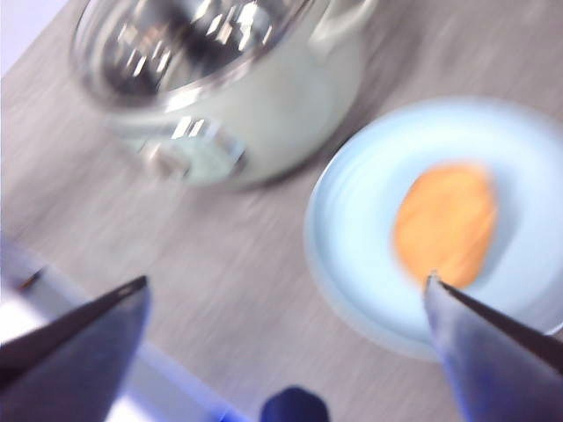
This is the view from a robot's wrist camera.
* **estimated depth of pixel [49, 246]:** 45.7 centimetres
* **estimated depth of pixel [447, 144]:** 32.9 centimetres
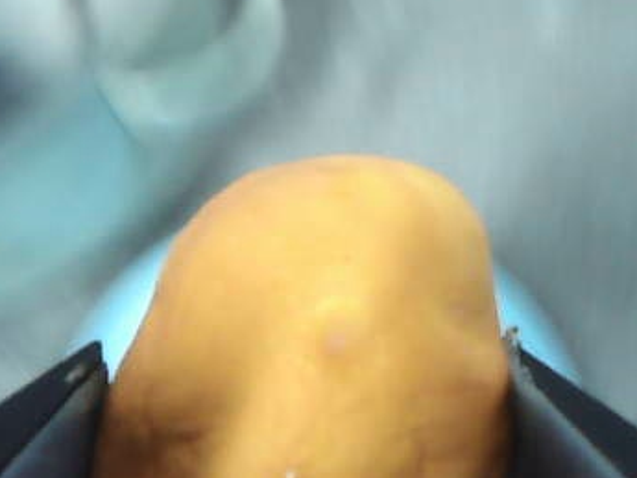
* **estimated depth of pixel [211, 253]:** 11.1 centimetres
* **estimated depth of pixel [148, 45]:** 25.0 centimetres
